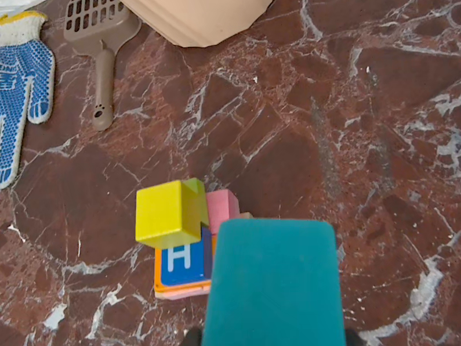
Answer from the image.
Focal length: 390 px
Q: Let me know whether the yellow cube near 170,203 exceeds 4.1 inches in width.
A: No.
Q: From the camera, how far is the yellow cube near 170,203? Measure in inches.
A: 9.6
